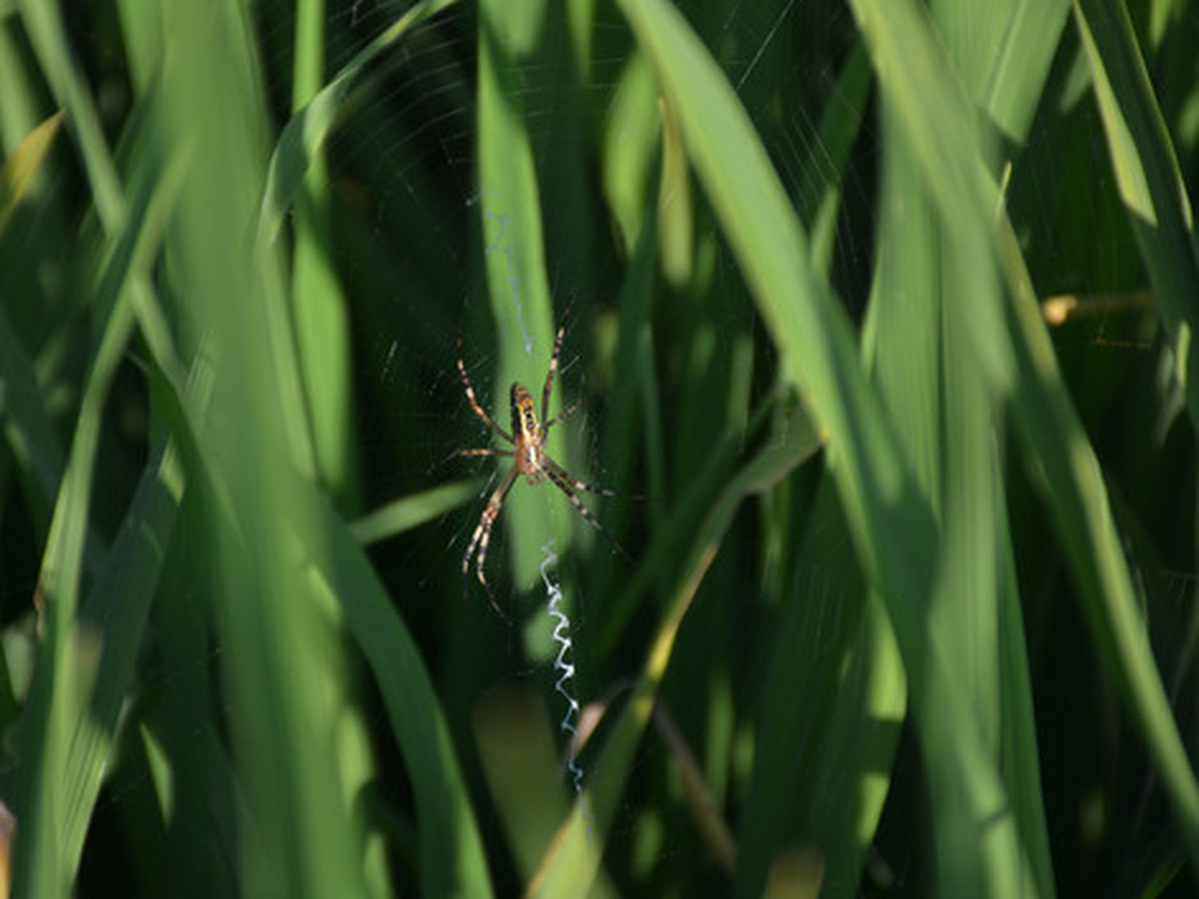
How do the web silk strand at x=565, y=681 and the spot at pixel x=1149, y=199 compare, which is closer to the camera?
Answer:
The spot at pixel x=1149, y=199 is nearer.
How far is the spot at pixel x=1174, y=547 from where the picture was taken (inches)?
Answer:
About 11.2in.
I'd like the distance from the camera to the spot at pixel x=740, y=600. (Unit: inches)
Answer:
Depth: 11.5in.
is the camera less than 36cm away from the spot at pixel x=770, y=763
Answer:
yes
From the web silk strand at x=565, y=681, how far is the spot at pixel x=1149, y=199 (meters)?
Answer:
About 0.109m.
